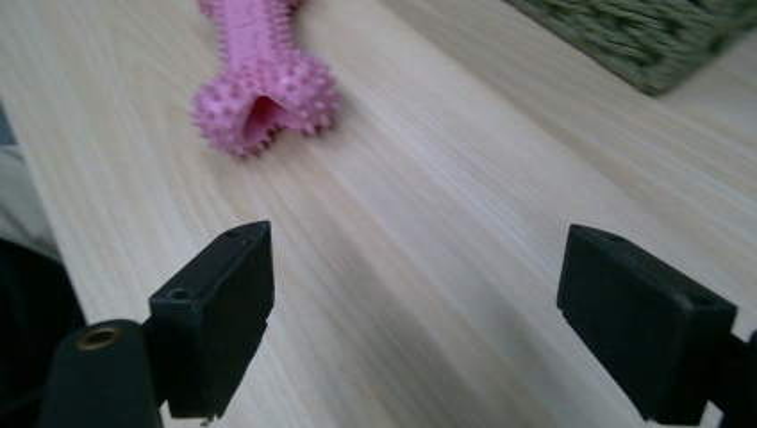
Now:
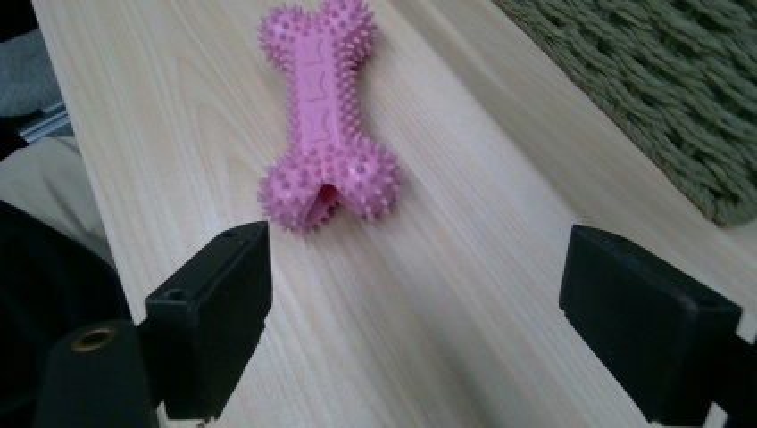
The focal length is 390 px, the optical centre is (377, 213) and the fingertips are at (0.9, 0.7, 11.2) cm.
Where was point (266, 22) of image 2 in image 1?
out of view
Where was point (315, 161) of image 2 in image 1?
[245, 75]
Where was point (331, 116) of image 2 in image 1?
[260, 37]
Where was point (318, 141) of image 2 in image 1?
[249, 58]
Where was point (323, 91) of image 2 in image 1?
[252, 17]
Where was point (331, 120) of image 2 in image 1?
[261, 40]
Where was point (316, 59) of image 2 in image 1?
out of view
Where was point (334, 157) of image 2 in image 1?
[265, 69]
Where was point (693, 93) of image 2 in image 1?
out of view
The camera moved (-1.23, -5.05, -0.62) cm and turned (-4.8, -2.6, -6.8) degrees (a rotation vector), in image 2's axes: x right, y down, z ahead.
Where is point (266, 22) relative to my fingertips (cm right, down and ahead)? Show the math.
Same point in image 1: out of view, so can't triangulate
Depth by eye ≈ 18.6 cm
Right of the camera = (x − centre x) × depth / focal length = (266 − 377) × 18.6 / 390 = -5.3 cm
Down from the camera = (y − centre y) × depth / focal length = (22 − 213) × 18.6 / 390 = -9.1 cm
Offset = (right, down, depth) − fingertips = (-5.3, -9.1, 18.6) − (0.9, 0.7, 11.2) = (-6.2, -9.8, 7.4) cm
If I closed now, would that point be between the fingertips? no
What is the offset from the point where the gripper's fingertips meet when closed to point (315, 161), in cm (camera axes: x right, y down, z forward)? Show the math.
Same point in image 1: (245, 75)
Lens distortion: small
With the camera's turn undone = (245, 75) rotated by (4.8, 2.6, 6.8) degrees = (280, 25)
Disparity in y = 25 − 161 = -136 px
Pixels from centre = 25 − 213 = -188 px
Depth = (focal length × move down − pixels from centre × move ahead) / disparity = (390 × (-5.05) − (-188) × (-0.62)) / (-136) = (-1969.5 − 116.56) / (-136) = -2086.06 / (-136) = 15.3 cm
Right of the camera = (x − centre x) × depth / focal length = (315 − 377) × 15.3 / 390 = -2.4 cm
Down from the camera = (y − centre y) × depth / focal length = (161 − 213) × 15.3 / 390 = -2.0 cm
Offset = (right, down, depth) − fingertips = (-2.4, -2.0, 15.3) − (0.9, 0.7, 11.2) = (-3.3, -2.7, 4.1) cm
If I closed now, would that point be between the fingertips? no
